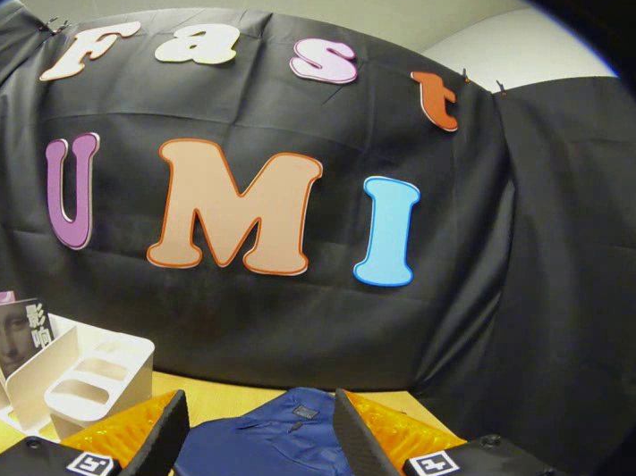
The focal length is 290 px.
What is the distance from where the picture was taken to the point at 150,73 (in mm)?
511

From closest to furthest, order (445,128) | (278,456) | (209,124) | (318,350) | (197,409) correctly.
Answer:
(278,456) < (197,409) < (209,124) < (318,350) < (445,128)

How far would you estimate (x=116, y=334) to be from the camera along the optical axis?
363mm

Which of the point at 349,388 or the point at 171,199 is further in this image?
the point at 349,388

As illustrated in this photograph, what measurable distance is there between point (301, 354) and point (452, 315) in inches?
18.90

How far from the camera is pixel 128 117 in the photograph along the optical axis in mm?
505

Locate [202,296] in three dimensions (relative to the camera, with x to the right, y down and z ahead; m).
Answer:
(-0.253, 0.146, 0.580)

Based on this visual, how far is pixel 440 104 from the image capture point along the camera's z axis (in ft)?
2.537

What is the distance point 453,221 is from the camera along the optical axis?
0.779 meters

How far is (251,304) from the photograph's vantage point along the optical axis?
2.003ft

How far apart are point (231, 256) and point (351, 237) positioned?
0.281 metres

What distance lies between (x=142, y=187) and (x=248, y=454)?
2.037ft

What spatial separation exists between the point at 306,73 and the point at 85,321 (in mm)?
904

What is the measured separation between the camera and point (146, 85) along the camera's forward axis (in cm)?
51.1

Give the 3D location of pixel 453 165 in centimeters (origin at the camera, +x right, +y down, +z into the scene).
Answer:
(42.4, -26.0, 79.1)

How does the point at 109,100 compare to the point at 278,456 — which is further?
the point at 109,100

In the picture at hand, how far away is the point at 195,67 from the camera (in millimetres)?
543

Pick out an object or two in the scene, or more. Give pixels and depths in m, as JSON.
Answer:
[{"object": "schoolbag", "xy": [269, 470], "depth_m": 0.268}]
